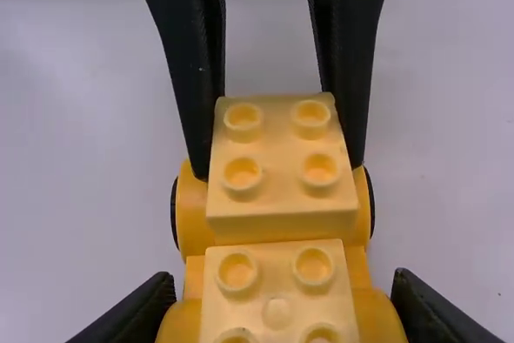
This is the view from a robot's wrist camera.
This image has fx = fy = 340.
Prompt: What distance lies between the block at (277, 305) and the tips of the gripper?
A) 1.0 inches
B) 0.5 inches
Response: A) 1.0 inches

